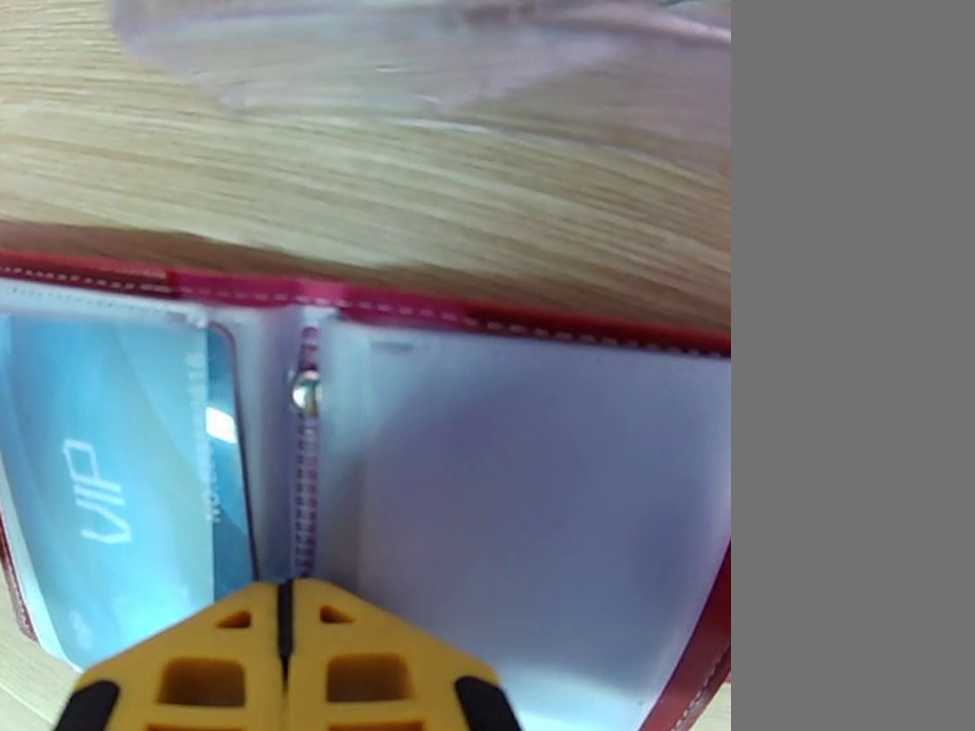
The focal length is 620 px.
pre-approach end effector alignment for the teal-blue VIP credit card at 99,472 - left: 3.2 centimetres, then up: 1.6 centimetres
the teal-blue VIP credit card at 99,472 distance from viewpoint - 9.6 centimetres
